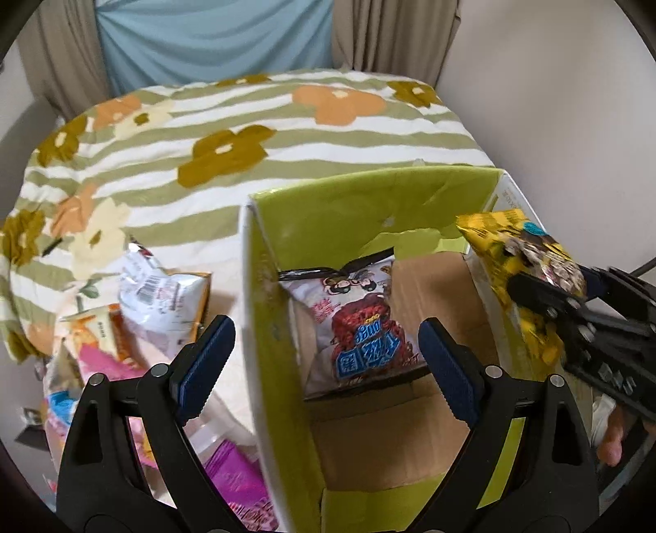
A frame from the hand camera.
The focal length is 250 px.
Report the depth value at the spot at pixel [209, 55]. Reply in plain English. From where the picture was taken, the spot at pixel [209, 55] is about 890 mm away.
depth of the spot at pixel [137, 140]
Reply in plain English. The estimated depth of the spot at pixel [137, 140] from the camera is 615 mm.
Is the spot at pixel [192, 171] nearer to the point the photo was taken from than the spot at pixel [477, 265]? (Y/N) N.
